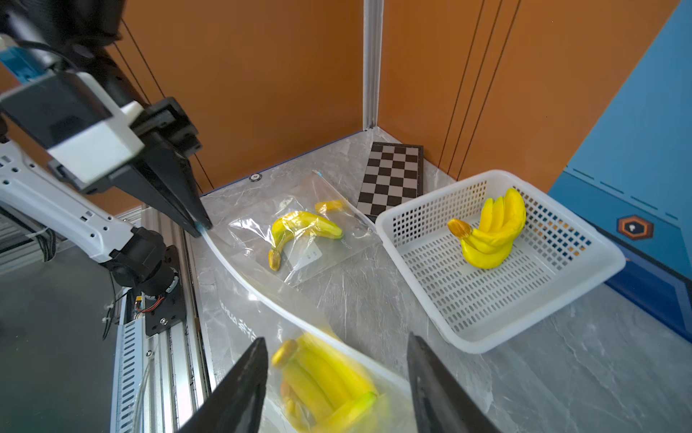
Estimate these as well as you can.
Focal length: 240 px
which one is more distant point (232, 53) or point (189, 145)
The more distant is point (232, 53).
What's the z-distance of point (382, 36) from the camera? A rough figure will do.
Roughly 77 centimeters from the viewpoint.
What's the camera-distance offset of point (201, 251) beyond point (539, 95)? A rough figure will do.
by 12 centimeters
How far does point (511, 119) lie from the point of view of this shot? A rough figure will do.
Roughly 54 centimeters from the viewpoint.
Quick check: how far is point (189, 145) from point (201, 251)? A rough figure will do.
approx 43 centimeters
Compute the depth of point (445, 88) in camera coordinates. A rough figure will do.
It's about 65 centimeters away.
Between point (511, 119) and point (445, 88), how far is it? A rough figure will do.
Roughly 19 centimeters.
